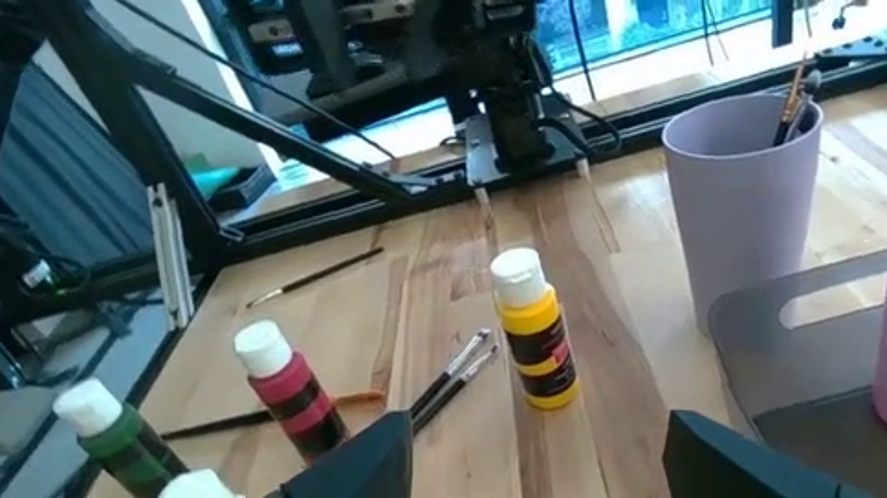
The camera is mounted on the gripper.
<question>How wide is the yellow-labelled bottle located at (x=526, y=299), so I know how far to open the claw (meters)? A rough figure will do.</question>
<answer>0.03</answer>
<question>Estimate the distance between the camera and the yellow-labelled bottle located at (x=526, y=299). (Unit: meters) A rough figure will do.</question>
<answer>0.31</answer>
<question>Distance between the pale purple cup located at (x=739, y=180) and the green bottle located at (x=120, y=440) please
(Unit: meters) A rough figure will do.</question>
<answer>0.36</answer>
